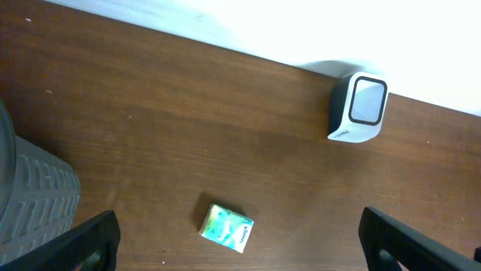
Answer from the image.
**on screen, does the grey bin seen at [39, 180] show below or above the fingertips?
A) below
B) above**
B

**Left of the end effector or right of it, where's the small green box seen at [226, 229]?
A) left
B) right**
A

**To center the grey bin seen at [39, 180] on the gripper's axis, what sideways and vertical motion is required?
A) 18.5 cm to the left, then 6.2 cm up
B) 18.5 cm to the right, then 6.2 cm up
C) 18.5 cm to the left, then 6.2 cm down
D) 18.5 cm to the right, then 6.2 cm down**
C

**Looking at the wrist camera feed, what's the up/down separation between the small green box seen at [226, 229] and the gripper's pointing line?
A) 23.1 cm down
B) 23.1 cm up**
A

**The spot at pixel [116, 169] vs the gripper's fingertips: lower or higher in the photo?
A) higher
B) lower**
A

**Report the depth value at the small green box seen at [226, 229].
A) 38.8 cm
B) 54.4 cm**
A

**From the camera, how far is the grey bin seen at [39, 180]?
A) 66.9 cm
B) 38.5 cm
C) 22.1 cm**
C

